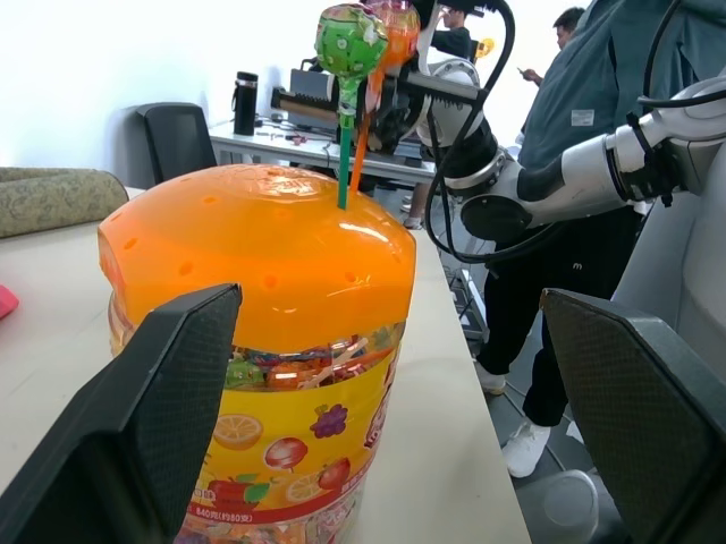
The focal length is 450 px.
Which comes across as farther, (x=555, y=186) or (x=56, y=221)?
(x=56, y=221)

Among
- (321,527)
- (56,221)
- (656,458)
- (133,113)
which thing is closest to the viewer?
(656,458)

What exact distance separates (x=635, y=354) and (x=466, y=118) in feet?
0.903

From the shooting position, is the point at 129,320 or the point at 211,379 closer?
the point at 211,379

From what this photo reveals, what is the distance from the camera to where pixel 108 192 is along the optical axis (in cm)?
65.3

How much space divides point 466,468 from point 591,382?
27.8 cm

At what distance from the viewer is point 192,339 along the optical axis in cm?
7.3

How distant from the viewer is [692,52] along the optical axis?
92.0 centimetres

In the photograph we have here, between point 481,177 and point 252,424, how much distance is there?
1.023 ft

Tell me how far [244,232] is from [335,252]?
2.9cm

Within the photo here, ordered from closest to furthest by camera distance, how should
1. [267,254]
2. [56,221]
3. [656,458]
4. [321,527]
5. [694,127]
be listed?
[656,458] < [267,254] < [321,527] < [694,127] < [56,221]

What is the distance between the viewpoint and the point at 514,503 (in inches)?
12.11

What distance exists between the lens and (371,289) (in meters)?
0.146

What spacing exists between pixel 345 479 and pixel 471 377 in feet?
0.870

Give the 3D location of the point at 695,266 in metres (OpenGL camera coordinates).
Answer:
(0.234, 0.004, -0.310)

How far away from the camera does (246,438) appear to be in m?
0.144

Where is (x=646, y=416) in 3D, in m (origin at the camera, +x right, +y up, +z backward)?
(0.042, -0.022, -0.066)

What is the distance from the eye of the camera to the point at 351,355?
0.150m

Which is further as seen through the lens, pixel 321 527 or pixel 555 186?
pixel 555 186

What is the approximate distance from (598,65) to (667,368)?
1.123 meters

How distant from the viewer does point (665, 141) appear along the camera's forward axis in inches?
12.93

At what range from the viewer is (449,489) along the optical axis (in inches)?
12.08

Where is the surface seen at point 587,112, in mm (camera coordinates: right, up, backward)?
(499, 359, -987)
